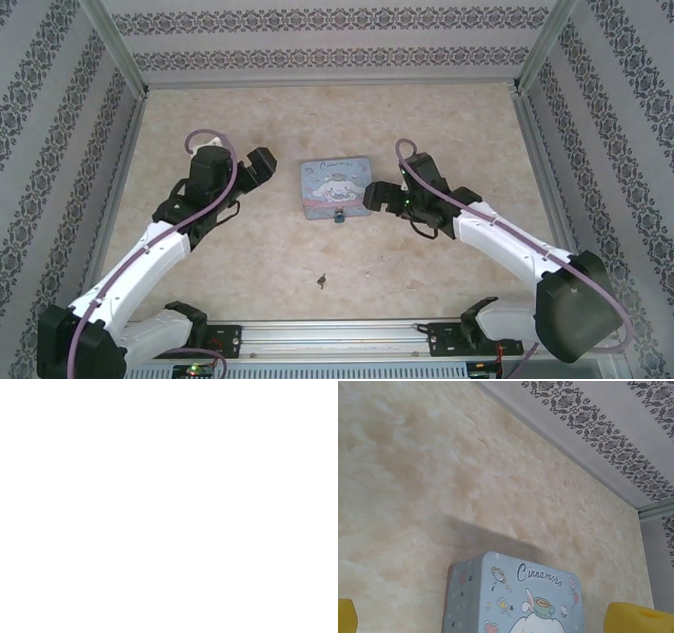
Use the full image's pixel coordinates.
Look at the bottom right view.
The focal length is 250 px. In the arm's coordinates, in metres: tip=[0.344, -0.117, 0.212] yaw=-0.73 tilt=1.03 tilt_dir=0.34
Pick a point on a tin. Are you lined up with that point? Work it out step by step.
Tin: pixel (514, 616)
Going straight down, the gripper lands at: (351, 620)
Offset right in the picture ≈ 0.141 m
Offset up in the picture ≈ 0.007 m
Picture right, in the arm's axes = (cos(yaw), sin(yaw)) = (cos(-0.73), sin(-0.73)) = (0.745, -0.667)
Picture up, in the arm's axes = (-sin(yaw), cos(yaw)) = (0.667, 0.745)
Move = offset right × picture right + offset up × picture up = 0.141 × (0.745, -0.667) + 0.007 × (0.667, 0.745) = (0.110, -0.089) m
Goal = tip + move = (0.344, -0.117) + (0.110, -0.089) = (0.454, -0.206) m
Distance to move = √(0.110² + (-0.089)²) = 0.141 m
Lined up (within 0.02 m)? 0.141 ≥ 0.02, so no
